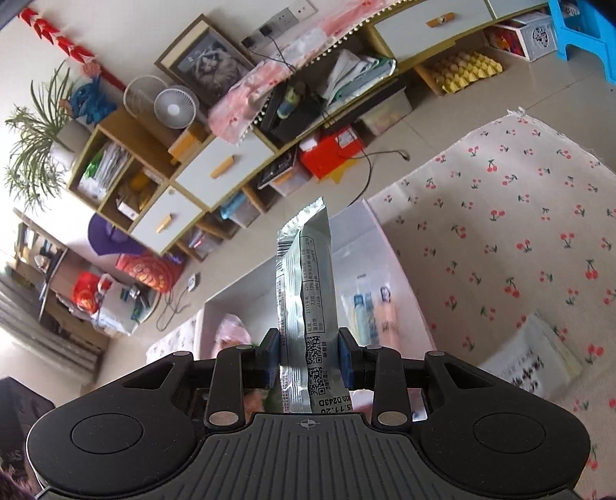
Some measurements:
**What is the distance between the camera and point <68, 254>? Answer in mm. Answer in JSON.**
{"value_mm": 1514}

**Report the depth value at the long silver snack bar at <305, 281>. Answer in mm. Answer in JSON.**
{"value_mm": 134}

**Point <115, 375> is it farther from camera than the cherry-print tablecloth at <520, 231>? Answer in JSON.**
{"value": true}

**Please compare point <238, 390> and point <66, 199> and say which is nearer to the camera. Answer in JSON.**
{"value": "point <238, 390>"}

